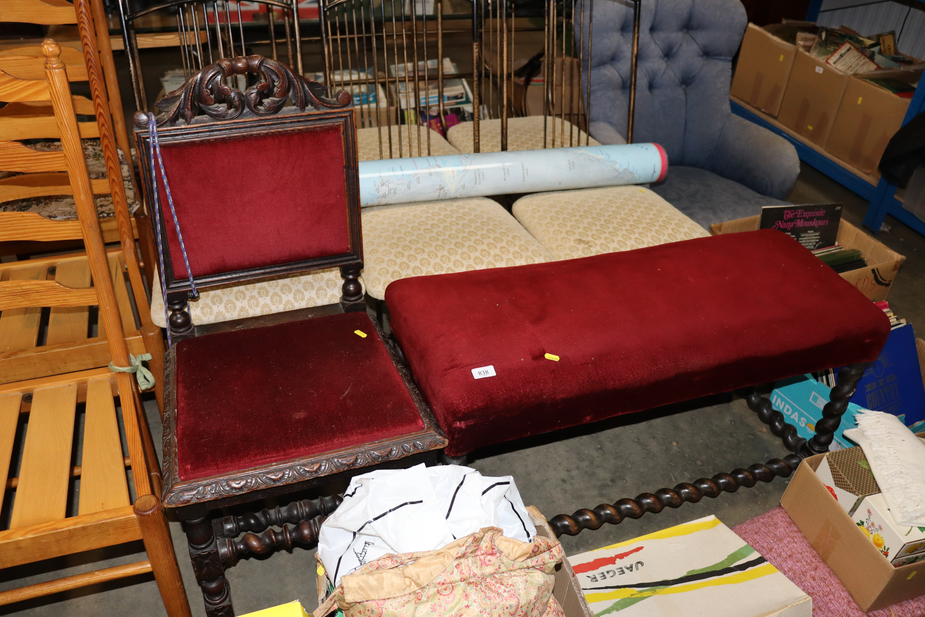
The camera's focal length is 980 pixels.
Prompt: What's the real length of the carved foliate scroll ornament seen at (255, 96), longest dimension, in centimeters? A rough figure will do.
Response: About 33 centimeters.

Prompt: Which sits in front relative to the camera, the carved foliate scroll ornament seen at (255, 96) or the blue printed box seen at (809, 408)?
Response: The carved foliate scroll ornament.

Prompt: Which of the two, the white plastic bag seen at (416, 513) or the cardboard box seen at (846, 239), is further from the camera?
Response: The cardboard box.

